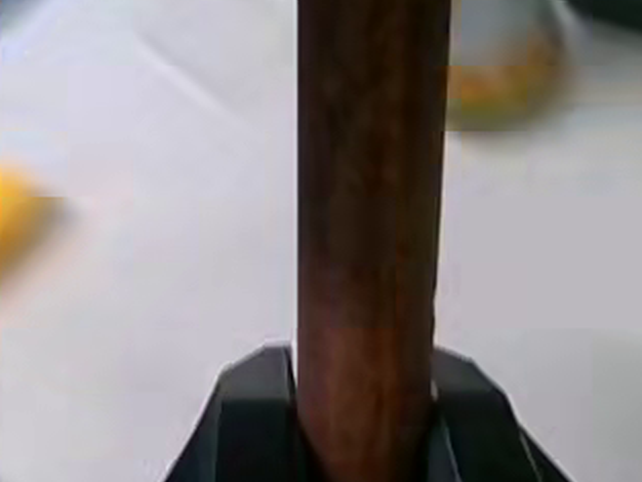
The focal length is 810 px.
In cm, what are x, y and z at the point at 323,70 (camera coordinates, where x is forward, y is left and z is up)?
(6.9, 0.0, 1.4)

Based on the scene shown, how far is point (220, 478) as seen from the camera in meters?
0.066

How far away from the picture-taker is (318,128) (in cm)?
7.0

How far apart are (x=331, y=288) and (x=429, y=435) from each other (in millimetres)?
17

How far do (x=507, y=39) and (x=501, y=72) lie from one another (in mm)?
15

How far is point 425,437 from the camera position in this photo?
75 mm

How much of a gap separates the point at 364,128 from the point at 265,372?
0.091 ft

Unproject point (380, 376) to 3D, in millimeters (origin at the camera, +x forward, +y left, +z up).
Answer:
(70, -5, -12)

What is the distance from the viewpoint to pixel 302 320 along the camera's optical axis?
73 millimetres

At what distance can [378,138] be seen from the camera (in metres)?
0.069

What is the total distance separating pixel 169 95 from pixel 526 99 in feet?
0.702

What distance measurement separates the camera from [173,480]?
68mm

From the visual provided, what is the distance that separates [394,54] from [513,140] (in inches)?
12.39

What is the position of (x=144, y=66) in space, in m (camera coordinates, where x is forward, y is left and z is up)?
(0.518, 0.113, 0.111)

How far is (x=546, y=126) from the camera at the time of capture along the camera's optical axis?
37.1 centimetres

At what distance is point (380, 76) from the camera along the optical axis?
68 millimetres

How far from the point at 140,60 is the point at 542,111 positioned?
0.268 metres

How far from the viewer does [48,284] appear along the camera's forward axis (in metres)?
0.412
